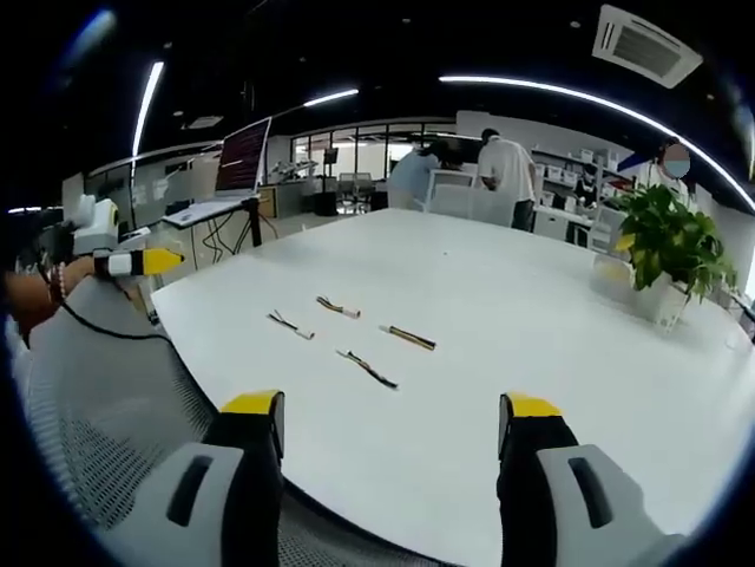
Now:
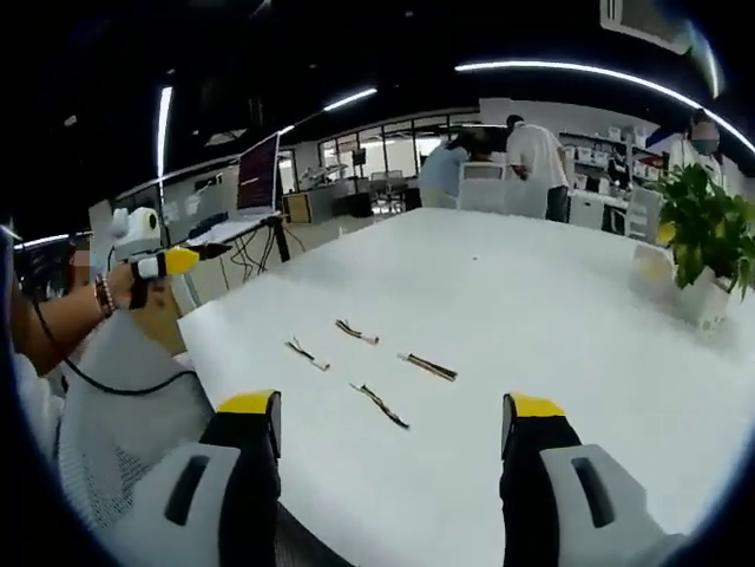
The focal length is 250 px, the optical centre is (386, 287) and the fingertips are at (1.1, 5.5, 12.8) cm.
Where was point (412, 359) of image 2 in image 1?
[394, 330]
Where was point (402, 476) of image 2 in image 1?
[395, 432]
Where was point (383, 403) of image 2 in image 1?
[370, 367]
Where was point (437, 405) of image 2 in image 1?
[421, 370]
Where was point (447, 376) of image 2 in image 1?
[428, 345]
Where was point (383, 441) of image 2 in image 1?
[372, 399]
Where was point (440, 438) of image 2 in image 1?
[427, 398]
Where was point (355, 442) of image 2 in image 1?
[345, 402]
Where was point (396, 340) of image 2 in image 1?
[379, 315]
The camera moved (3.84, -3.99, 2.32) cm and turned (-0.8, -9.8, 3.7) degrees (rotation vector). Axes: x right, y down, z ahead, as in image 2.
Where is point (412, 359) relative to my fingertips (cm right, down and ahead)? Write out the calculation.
Match in image 1: (394, 330)
Lens distortion: small
Corrected for the turn = (394, 330) rotated by (0.8, 9.8, -3.7) degrees = (440, 325)
Disparity in y = 325 − 359 = -34 px
Pixels from centre = 325 − 287 = 38 px
Depth = (focal length × move down − pixels from centre × move ahead) / disparity = (250 × (-3.99) − 38 × 2.32) / (-34) = (-997.5 − 88.16) / (-34) = -1085.66 / (-34) = 31.9 cm
Right of the camera ≈ 3.5 cm
Down from the camera ≈ 9.4 cm
From the fingertips = (right, down, depth) − fingertips = (3.5, 9.4, 31.9) − (1.1, 5.5, 12.8) = (2.4, 3.9, 19.1) cm
Would closing now pinch that exact spot? no
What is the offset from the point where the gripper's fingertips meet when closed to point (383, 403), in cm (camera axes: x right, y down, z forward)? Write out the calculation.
Match in image 1: (370, 367)
Lens distortion: too large to triangulate
Estimated depth ≈ 25.5 cm
Right of the camera ≈ -0.2 cm
Down from the camera ≈ 12.8 cm
From the fingertips = (right, down, depth) − fingertips = (-0.2, 12.8, 25.5) − (1.1, 5.5, 12.8) = (-1.3, 7.3, 12.7) cm
Would closing now pinch that exact spot? no
